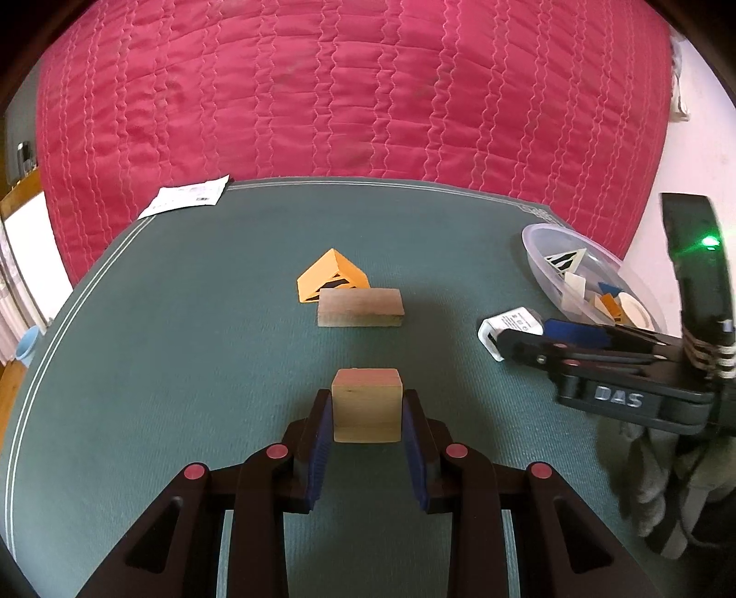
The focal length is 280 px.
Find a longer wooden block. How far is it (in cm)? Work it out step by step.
Position in the image: (343, 308)
Edges: (317, 307), (403, 307)
Apparent size = 403 - 317 = 86 px
True size ~ 5.9 cm
Depth = focal length * true size / apparent size = 280 * 5.9 / 86 = 19.2 cm
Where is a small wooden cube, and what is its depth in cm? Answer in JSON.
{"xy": [366, 397], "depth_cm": 11.5}
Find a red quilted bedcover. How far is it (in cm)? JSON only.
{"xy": [287, 111], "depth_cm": 35.2}
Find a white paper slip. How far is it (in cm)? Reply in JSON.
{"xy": [200, 194], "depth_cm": 35.3}
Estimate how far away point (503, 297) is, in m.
0.240
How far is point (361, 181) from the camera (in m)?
0.421
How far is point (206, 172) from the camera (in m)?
0.388
